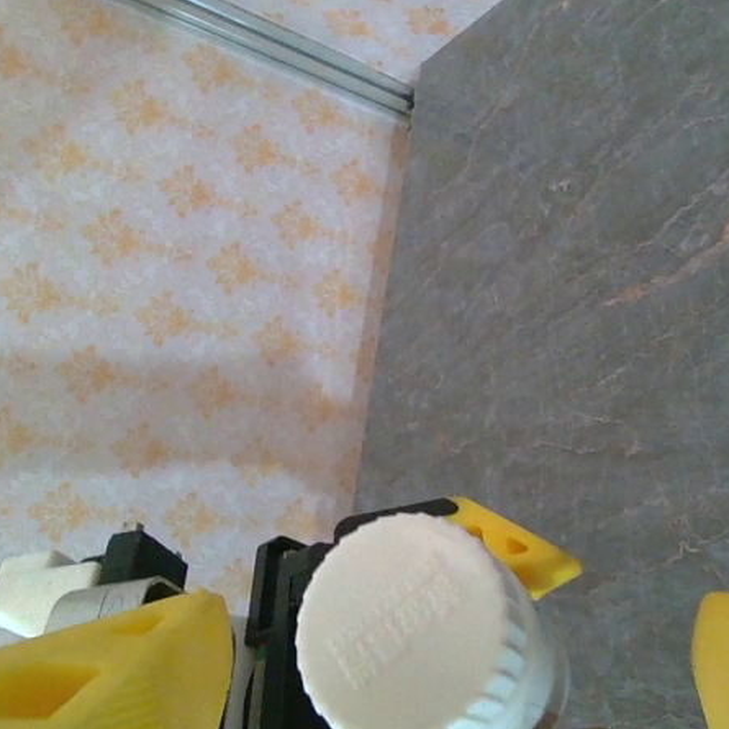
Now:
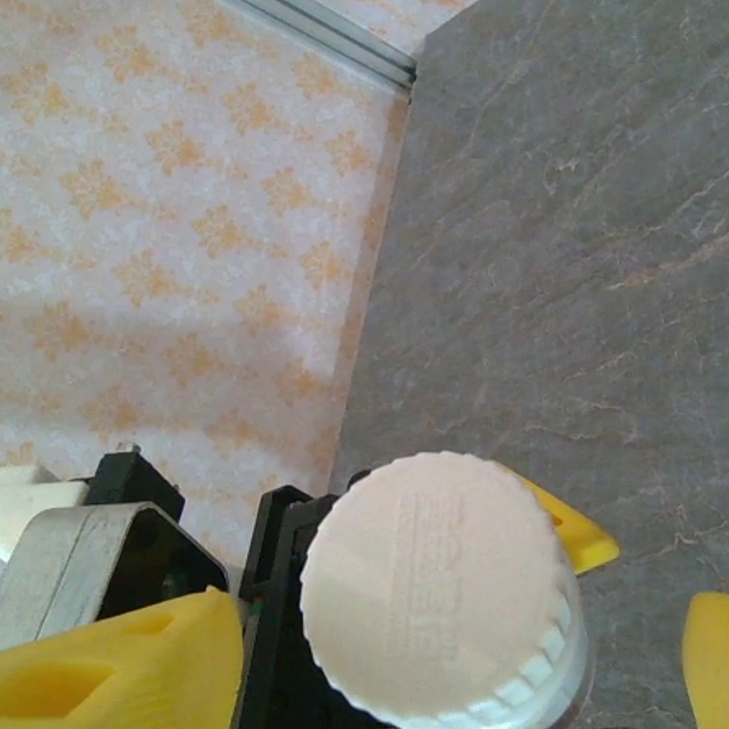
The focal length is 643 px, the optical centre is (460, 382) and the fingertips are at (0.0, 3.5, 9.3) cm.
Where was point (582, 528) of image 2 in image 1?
[551, 553]
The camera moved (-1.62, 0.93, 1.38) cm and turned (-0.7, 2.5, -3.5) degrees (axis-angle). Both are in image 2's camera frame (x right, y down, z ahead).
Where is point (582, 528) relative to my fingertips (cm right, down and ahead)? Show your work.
Same point in image 1: (551, 553)
Lens distortion: small
Without the rotation = (551, 553) rotated by (0.7, -2.5, 3.5) degrees = (512, 548)
Parallax in x = 512 - 582 = -70 px
Pixels from centre = 512 - 460 = 52 px
Depth = (focal length × move right - pixels from centre × move ahead) / parallax = (643 × (-1.62) - 52 × 1.38) / (-70) = (-1041.66 - 71.76) / (-70) = -1113.42 / (-70) = 15.9 cm
Right of the camera = (x - centre x) × depth / focal length = (582 - 460) × 15.9 / 643 = 3.0 cm
Down from the camera = (y - centre y) × depth / focal length = (528 - 382) × 15.9 / 643 = 3.6 cm
Offset = (right, down, depth) - fingertips = (3.0, 3.6, 15.9) - (0.0, 3.5, 9.3) = (3.0, 0.1, 6.6) cm
Would closing now pinch that exact spot? no
